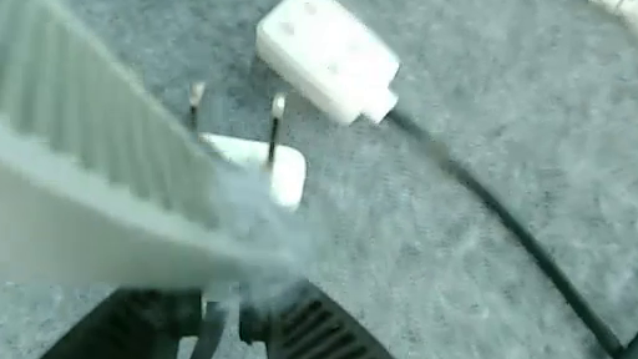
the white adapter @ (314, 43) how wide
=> 3.3 centimetres
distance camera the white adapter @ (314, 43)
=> 19.9 centimetres
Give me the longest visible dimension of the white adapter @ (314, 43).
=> 5.6 centimetres
